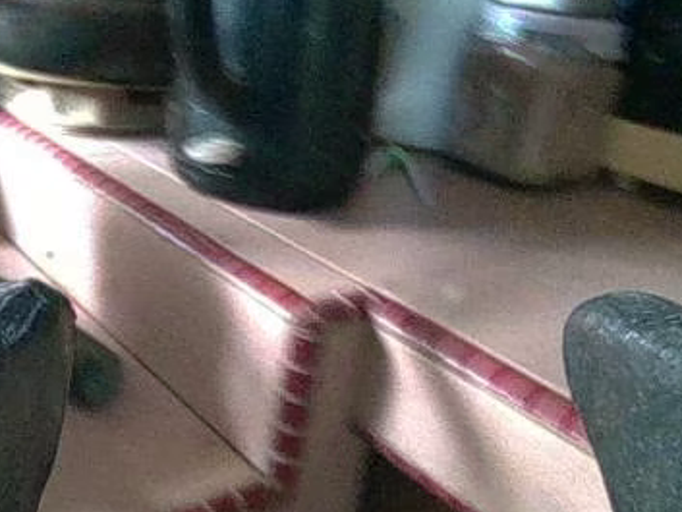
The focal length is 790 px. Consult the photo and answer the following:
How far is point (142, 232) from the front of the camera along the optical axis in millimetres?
490

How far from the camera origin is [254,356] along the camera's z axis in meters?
0.41

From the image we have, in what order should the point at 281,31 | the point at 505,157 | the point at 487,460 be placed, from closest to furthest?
the point at 487,460 < the point at 281,31 < the point at 505,157

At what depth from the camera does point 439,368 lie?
378 mm

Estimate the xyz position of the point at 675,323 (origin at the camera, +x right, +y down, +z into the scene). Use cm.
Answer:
(3.6, 0.7, 8.9)

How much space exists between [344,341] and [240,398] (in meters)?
0.07

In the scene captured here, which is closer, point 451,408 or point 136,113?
point 451,408

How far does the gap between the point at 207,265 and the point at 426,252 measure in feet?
0.46

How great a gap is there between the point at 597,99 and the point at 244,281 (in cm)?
37.4

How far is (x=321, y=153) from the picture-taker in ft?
1.68

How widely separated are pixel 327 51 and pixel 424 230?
5.36 inches

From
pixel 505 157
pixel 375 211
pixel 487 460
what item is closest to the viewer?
pixel 487 460

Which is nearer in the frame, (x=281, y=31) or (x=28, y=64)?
(x=281, y=31)

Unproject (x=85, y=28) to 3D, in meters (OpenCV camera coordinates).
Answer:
(-0.189, -0.169, 0.559)

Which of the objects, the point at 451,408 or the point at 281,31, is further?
the point at 281,31

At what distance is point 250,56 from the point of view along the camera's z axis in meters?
0.48

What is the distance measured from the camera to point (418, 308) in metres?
0.41

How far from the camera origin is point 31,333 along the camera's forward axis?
8.2cm

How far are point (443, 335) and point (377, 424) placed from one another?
6.4cm

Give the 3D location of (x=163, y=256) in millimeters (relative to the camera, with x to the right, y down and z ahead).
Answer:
(-111, 0, 473)

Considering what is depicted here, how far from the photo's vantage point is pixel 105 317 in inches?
21.07

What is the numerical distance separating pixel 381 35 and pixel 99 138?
24.9 centimetres

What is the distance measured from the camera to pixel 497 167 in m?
0.67
